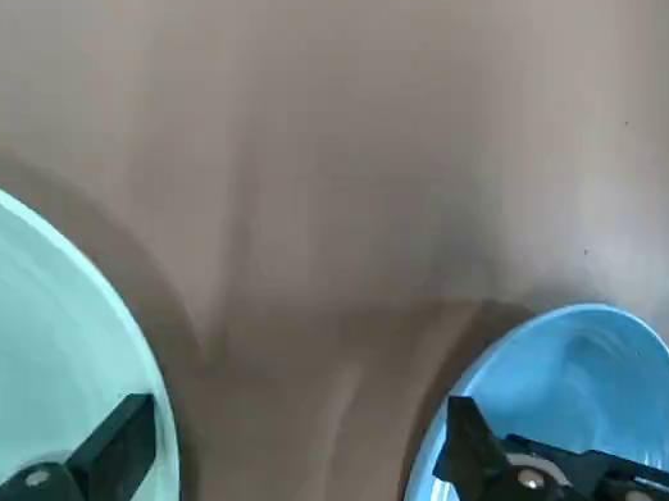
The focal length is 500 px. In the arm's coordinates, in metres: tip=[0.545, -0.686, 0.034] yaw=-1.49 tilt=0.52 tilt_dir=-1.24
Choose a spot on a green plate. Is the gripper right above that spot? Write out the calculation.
Green plate: pixel (8, 349)
Where the gripper would land: (273, 381)
Gap right in the image: about -0.081 m
Gap up in the image: about 0.021 m
Image right, in the arm's axes = (cos(yaw), sin(yaw)) = (cos(-1.49), sin(-1.49)) = (0.081, -0.997)
Image up, in the arm's axes = (-sin(yaw), cos(yaw)) = (0.997, 0.081)
Move = gap right * image right + gap up * image up = -0.081 * (0.081, -0.997) + 0.021 * (0.997, 0.081) = (0.014, 0.082) m
New position = tip + move = (0.545, -0.686) + (0.014, 0.082) = (0.559, -0.604) m
Distance to move = sqrt(0.014^2 + 0.082^2) = 0.083 m
Lined up (within 0.02 m)? 0.083 >= 0.02, so no
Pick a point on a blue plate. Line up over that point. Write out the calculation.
Blue plate: pixel (586, 361)
Where the gripper would land: (273, 381)
Gap right in the image: about 0.160 m
Gap up in the image: about -0.009 m (measured in the arm's xy plane; from this camera angle, the point appears above the landing spot)
Image right, in the arm's axes = (cos(yaw), sin(yaw)) = (cos(-1.49), sin(-1.49)) = (0.081, -0.997)
Image up, in the arm's axes = (-sin(yaw), cos(yaw)) = (0.997, 0.081)
Move = gap right * image right + gap up * image up = 0.160 * (0.081, -0.997) + (-0.009) * (0.997, 0.081) = (0.004, -0.160) m
New position = tip + move = (0.545, -0.686) + (0.004, -0.160) = (0.549, -0.846) m
Distance to move = sqrt(0.004^2 + (-0.160)^2) = 0.160 m
Lined up before moving (within 0.02 m)? 0.160 >= 0.02, so no
